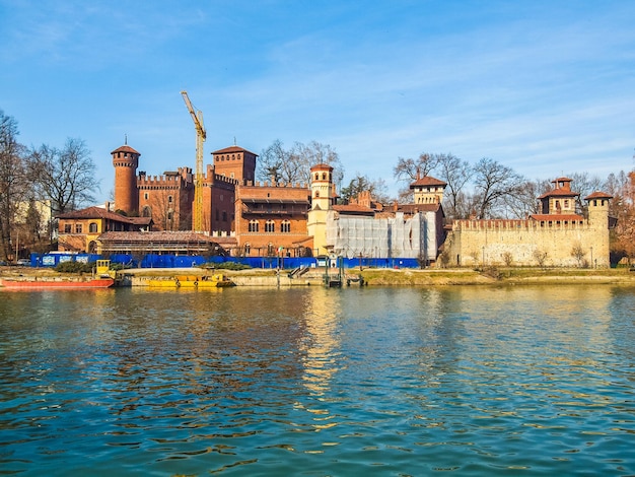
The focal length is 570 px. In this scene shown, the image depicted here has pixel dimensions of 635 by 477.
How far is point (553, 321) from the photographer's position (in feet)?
81.8

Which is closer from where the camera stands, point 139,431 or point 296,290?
point 139,431

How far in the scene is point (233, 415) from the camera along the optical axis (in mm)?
10914

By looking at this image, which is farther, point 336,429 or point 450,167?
point 450,167

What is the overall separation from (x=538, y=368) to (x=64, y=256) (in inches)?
2026

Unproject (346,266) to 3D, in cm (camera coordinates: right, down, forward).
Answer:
(303, 292, 6000)

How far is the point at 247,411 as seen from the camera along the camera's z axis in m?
11.1

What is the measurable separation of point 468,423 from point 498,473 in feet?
7.45

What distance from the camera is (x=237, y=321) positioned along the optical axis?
25.4 meters

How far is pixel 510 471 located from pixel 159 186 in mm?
75961

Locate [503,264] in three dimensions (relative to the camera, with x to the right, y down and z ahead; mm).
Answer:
(20512, 2850, 63094)

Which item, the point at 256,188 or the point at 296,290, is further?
the point at 256,188

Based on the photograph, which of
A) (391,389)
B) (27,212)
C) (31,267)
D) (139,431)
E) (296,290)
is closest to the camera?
(139,431)

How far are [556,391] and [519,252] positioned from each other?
177 feet

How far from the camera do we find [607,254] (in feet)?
205

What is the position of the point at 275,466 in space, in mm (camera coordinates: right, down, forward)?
(-618, 3344, 8406)

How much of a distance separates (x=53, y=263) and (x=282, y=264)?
22.2 meters

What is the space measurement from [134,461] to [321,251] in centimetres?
5647

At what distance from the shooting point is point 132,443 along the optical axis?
9.40 m

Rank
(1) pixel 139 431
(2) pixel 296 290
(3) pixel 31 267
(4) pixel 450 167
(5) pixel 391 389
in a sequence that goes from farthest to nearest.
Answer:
(4) pixel 450 167 → (3) pixel 31 267 → (2) pixel 296 290 → (5) pixel 391 389 → (1) pixel 139 431

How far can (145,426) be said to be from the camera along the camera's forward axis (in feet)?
33.6

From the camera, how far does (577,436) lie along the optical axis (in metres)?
9.68

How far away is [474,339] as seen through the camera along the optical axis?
19969 mm
